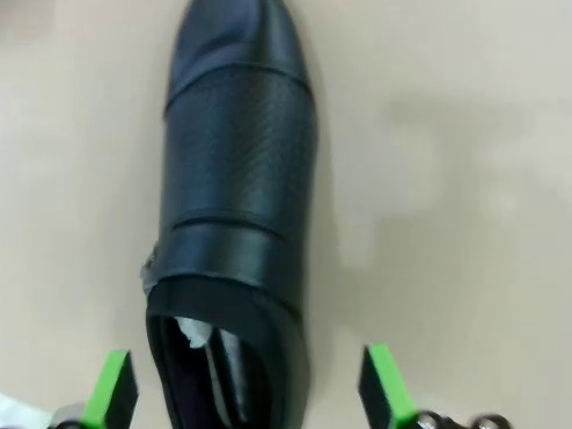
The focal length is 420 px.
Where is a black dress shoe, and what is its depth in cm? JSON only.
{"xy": [225, 266], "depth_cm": 17.3}
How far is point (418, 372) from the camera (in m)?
0.243
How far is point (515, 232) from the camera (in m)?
0.206
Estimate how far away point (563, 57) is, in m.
0.173
